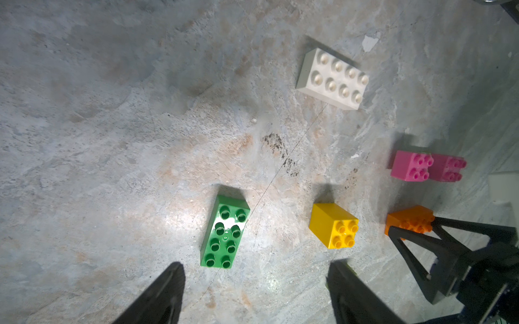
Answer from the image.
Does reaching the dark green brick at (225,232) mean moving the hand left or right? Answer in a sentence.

The dark green brick at (225,232) lies to the gripper's left.

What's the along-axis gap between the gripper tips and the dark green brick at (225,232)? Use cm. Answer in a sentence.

The fingertips would draw level with the dark green brick at (225,232) after a forward move of 6.8 cm.

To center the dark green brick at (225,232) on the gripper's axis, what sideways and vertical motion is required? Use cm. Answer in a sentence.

The in-plane displacement from the gripper axis to the dark green brick at (225,232) amounts to 3.0 cm left and 4.7 cm down.

